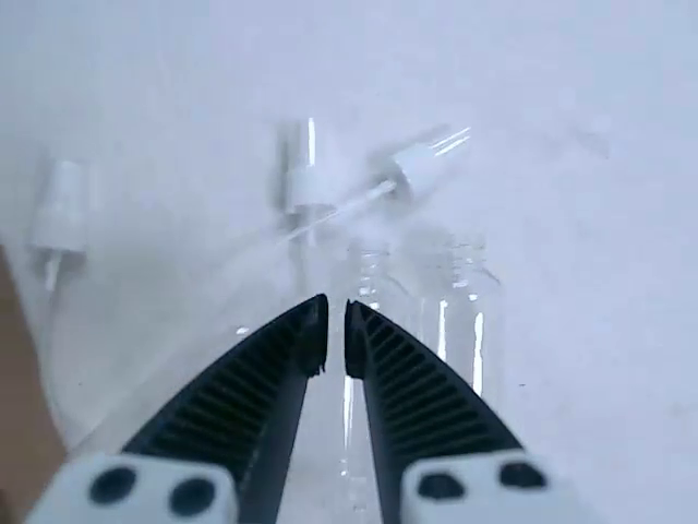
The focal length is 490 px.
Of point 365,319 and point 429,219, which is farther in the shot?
point 429,219

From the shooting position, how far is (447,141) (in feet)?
0.805

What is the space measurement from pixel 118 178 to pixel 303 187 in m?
0.087

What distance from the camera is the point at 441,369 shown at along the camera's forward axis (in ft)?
0.353

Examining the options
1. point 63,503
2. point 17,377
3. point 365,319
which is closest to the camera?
point 63,503

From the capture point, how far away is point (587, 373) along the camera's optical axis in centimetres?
24.1

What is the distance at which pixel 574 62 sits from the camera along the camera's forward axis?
0.833 ft

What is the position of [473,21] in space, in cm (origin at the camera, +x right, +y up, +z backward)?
(5.8, 12.3, -25.2)

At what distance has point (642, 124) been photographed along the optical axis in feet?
0.830

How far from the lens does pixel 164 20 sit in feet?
0.787

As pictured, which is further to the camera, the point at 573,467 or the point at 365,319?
the point at 573,467

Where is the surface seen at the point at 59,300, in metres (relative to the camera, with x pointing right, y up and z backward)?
(-0.137, -0.018, -0.226)

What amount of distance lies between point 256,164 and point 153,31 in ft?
0.268

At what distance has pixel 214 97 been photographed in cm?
23.9

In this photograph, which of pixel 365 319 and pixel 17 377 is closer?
pixel 365 319

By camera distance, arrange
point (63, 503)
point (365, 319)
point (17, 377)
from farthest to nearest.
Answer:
point (17, 377) → point (365, 319) → point (63, 503)

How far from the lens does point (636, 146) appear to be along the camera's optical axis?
0.825ft

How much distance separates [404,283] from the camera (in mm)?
238

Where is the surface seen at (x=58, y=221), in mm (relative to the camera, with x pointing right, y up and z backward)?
(-139, 19, -227)

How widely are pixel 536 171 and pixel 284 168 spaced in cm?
12.5

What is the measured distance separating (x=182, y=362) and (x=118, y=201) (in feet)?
0.268

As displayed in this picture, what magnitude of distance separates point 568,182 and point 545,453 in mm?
132

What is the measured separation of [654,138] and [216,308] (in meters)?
0.236
